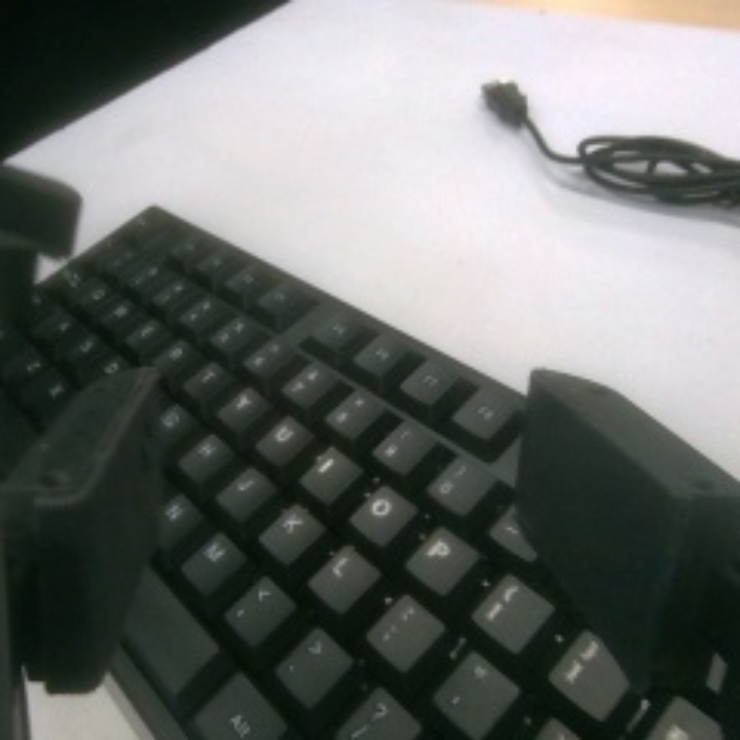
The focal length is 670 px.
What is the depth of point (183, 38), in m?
0.52
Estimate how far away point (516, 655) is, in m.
0.14
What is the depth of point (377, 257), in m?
0.28
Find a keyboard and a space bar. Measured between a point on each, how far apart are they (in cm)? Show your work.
Keyboard: pixel (349, 612), depth ≈ 15.4 cm
Space bar: pixel (174, 649), depth ≈ 15.9 cm
Gap in the image plane ≈ 4.3 cm
Depth gap = 15.9 - 15.4 = 0.5 cm
Distance = √(gap in the image plane² + depth gap²) = √(4.3² + 0.5²) = 4.3 cm
